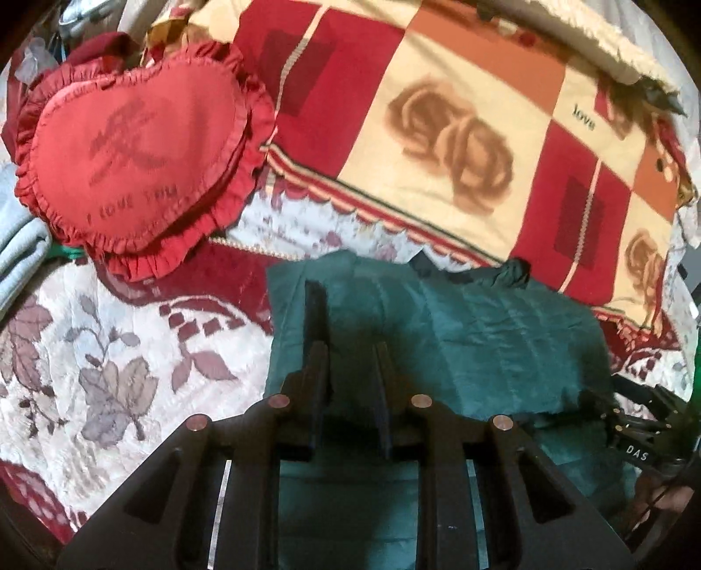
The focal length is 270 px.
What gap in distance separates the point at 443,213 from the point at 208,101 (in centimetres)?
36.7

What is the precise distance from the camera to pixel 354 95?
0.30 metres

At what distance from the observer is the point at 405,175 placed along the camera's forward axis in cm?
33.0

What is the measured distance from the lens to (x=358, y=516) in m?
0.14

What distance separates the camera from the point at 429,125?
31.1cm

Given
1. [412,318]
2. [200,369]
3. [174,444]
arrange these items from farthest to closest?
[200,369] > [412,318] > [174,444]

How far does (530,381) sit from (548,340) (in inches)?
2.85

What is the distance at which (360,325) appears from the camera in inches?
7.99

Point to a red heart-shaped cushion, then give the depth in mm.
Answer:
[132,171], 233 mm

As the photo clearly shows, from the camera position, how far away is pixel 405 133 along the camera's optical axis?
319 mm

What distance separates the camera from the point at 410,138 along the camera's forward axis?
1.049 ft

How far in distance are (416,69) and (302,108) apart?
0.560 ft

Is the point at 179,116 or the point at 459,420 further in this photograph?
the point at 179,116

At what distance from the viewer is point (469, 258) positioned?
0.36 meters

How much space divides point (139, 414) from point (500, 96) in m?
0.60

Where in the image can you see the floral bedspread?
(110,373)

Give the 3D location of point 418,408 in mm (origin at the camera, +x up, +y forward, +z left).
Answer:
(-37, 75, -22)

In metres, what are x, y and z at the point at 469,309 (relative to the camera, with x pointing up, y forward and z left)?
(-0.021, 0.237, -0.116)

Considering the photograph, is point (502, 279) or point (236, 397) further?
point (502, 279)
